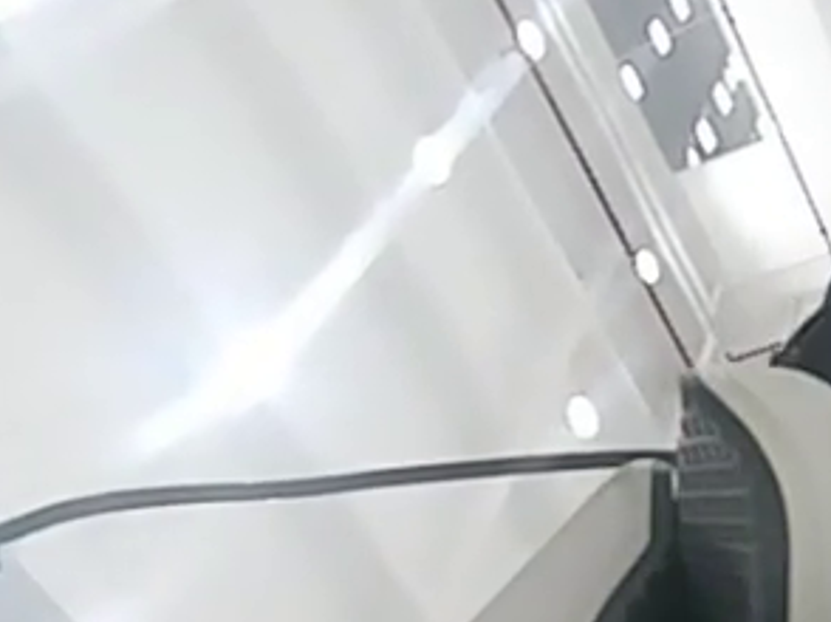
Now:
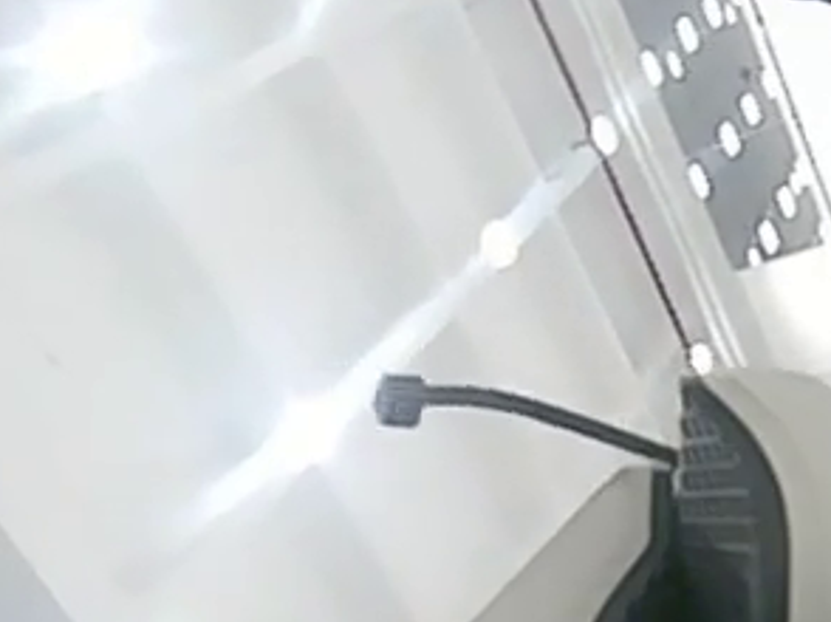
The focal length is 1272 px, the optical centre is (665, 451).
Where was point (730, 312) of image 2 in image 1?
[672, 216]
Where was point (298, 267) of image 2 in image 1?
[226, 197]
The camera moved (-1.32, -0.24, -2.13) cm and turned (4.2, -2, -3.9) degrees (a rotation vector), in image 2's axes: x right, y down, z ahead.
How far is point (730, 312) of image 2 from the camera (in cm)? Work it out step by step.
In image 1: (672, 216)
Lens distortion: small
With the camera's turn undone = (672, 216) rotated by (-4.2, 2, 3.9) degrees = (729, 314)
Disparity in y = 314 − 312 = 2 px, too small to triangulate
Depth ≈ 779.8 cm
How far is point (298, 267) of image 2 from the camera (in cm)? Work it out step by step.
In image 1: (226, 197)
Lens distortion: small
With the camera's turn undone = (226, 197) rotated by (-4.2, 2, 3.9) degrees = (295, 268)
Disparity in x = 295 − 298 = -3 px, too small to triangulate
Depth ≈ 569.5 cm
